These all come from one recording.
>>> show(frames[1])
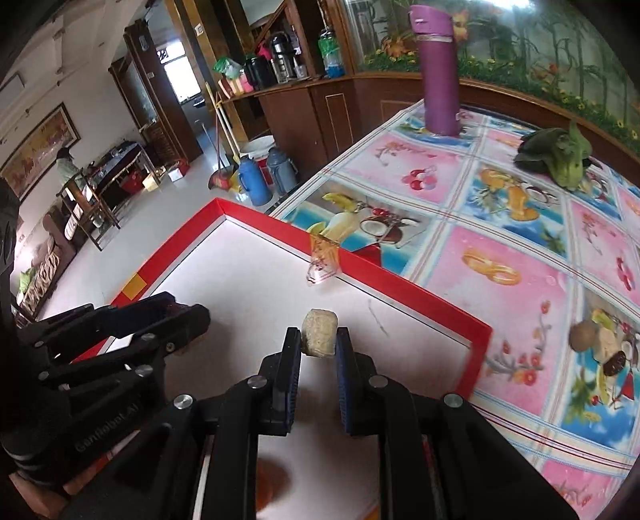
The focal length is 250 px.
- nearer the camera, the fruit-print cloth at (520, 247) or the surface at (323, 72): fruit-print cloth at (520, 247)
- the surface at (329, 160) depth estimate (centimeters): 138.7
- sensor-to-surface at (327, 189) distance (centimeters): 25.3
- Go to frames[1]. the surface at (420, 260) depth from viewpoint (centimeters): 18.3
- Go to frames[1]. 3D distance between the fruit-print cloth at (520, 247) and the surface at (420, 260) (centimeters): 10.1
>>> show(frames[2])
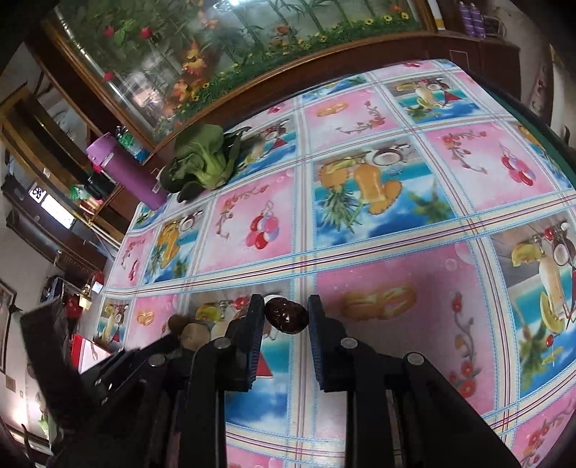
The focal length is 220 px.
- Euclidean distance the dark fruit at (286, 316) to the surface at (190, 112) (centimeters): 130.6
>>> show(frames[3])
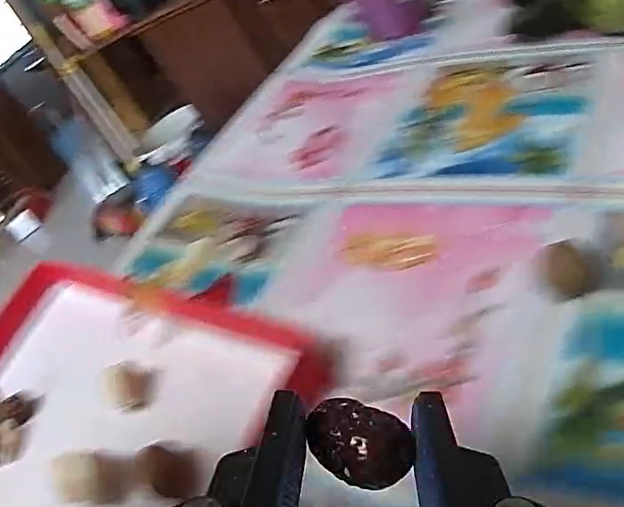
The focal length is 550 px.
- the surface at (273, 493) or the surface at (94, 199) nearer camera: surface at (273, 493)
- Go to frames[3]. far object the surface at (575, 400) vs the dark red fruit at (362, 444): surface at (575, 400)
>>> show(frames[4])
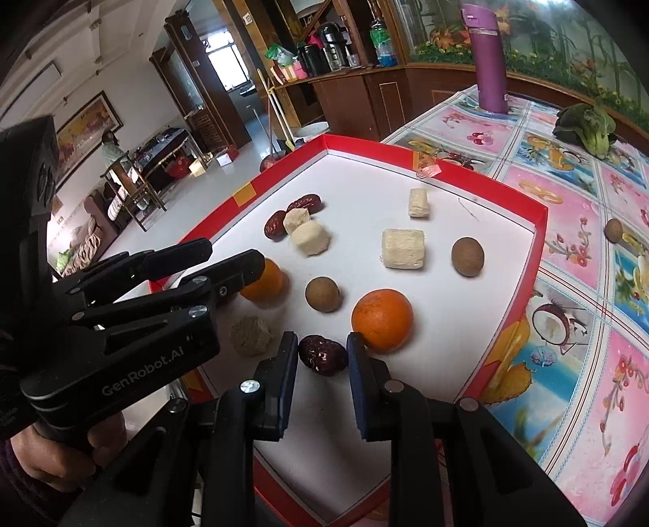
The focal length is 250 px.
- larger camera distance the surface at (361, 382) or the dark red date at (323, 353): dark red date at (323, 353)
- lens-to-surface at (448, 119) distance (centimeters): 30.2
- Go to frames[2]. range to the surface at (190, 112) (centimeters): 101.3
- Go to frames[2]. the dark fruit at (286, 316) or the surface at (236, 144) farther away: surface at (236, 144)
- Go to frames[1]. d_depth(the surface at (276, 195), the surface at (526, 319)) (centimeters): 151.2
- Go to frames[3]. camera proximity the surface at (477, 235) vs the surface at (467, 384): surface at (467, 384)
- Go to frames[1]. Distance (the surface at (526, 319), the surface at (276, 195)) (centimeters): 166.8
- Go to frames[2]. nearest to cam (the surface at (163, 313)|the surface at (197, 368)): surface at (197, 368)
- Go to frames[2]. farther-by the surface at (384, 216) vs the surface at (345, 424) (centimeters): 6.9
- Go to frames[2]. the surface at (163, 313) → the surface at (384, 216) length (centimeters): 26.5
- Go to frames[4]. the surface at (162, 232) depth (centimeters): 225.2
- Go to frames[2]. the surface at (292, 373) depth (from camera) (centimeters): 13.9
